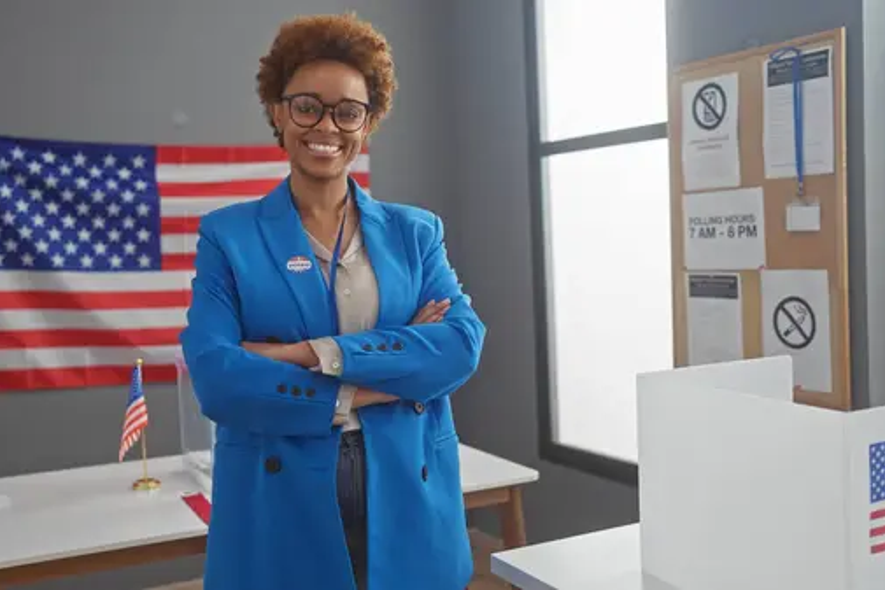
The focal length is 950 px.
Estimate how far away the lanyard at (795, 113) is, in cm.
249.4
